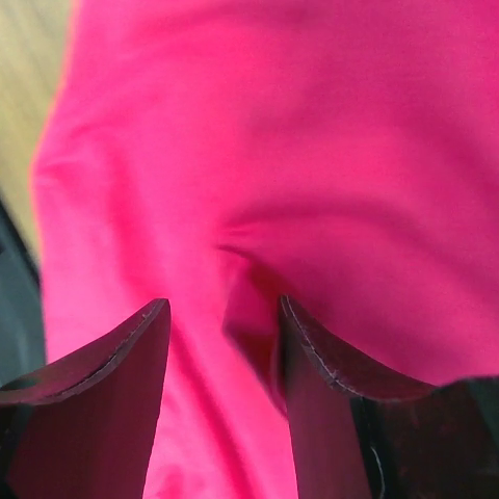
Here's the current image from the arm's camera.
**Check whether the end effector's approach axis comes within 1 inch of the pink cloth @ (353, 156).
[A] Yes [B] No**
[B]

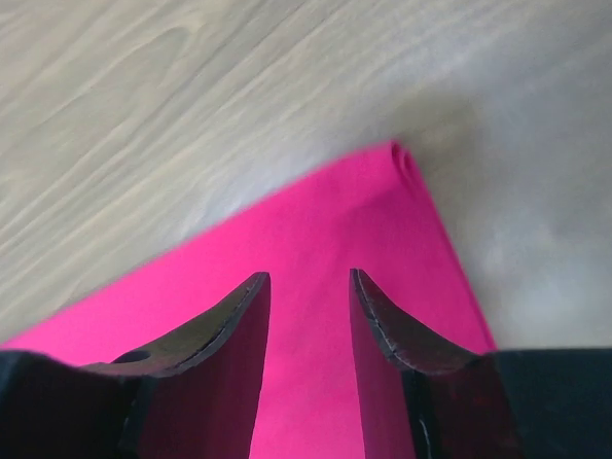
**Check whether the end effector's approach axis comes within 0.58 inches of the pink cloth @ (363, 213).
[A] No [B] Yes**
[A]

